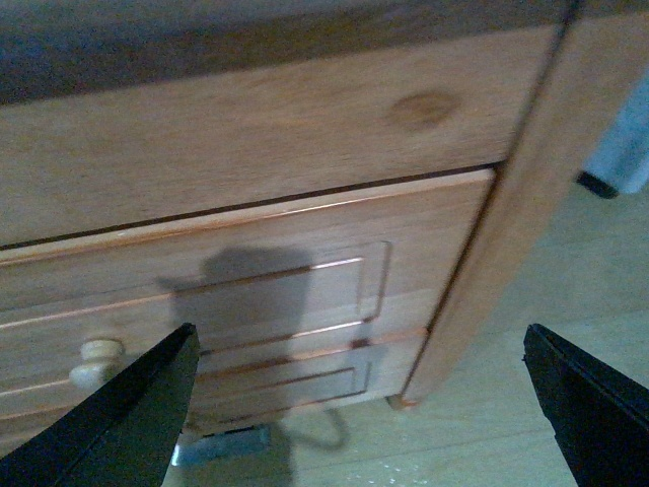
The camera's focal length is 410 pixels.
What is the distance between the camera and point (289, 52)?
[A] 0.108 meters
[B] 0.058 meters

A

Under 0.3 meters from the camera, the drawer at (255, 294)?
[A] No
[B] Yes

B

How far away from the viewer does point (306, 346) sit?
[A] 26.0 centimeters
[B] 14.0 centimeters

A

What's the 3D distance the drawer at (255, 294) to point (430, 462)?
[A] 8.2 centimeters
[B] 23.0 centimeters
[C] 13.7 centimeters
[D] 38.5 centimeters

D

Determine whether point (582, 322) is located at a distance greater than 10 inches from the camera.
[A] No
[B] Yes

B

